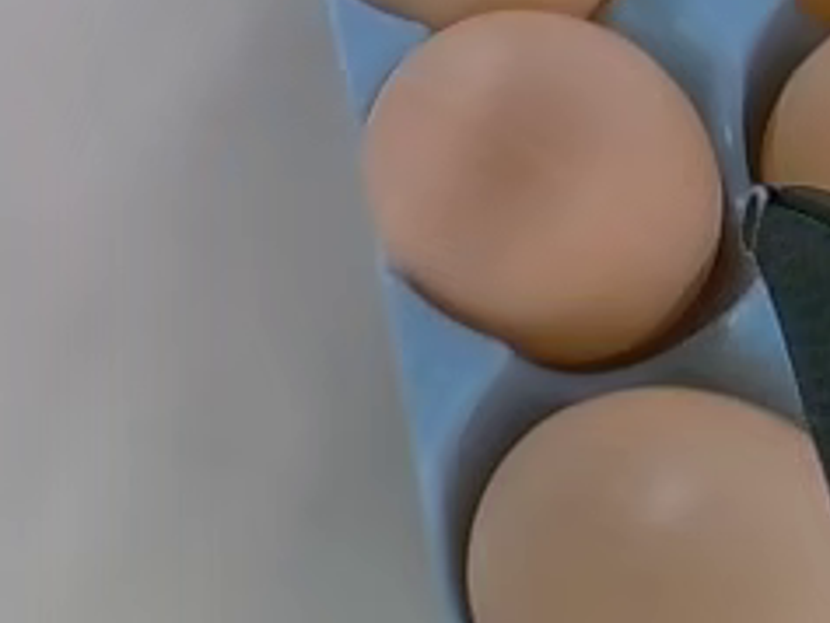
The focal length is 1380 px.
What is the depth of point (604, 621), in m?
0.125
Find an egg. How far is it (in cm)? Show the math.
Pixel: (534, 162)
Opposite edges: (404, 61), (686, 307)
Size in the image = sqrt((686 - 404)**2 + (307 - 61)**2) = 374 px
Actual size ~ 4.2 cm
Depth = focal length * actual size / size in the image = 1380 * 4.2 / 374 = 15.5 cm
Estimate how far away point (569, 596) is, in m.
0.128
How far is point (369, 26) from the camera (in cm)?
17.9
